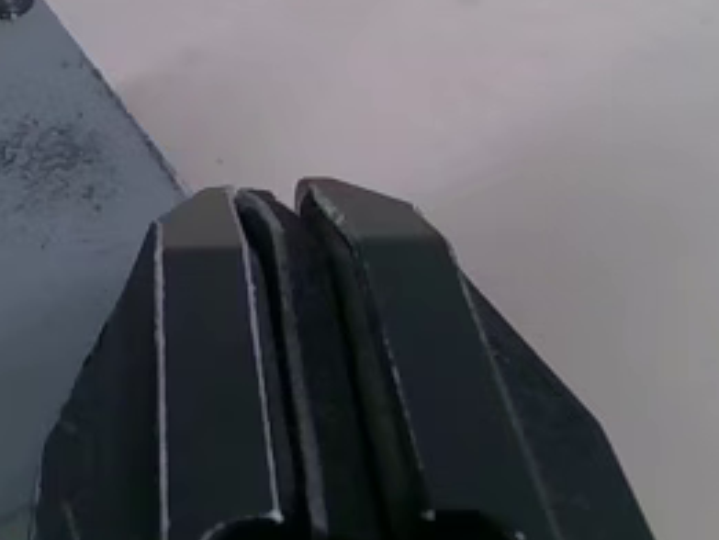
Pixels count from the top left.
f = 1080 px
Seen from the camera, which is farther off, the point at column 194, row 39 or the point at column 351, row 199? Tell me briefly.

The point at column 194, row 39, I'd say.

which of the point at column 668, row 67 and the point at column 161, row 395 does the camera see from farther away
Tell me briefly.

The farther one is the point at column 668, row 67.

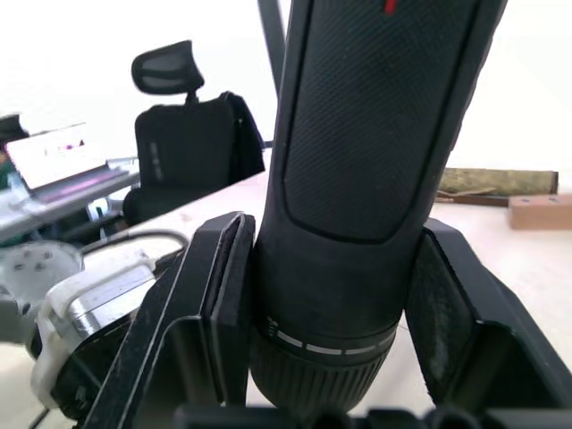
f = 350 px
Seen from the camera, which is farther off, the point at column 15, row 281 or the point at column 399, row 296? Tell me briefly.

The point at column 15, row 281, I'd say.

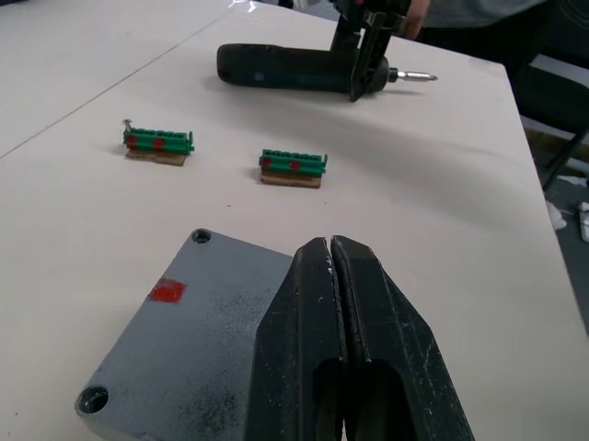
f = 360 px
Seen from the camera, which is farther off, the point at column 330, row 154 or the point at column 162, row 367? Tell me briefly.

The point at column 330, row 154, I'd say.

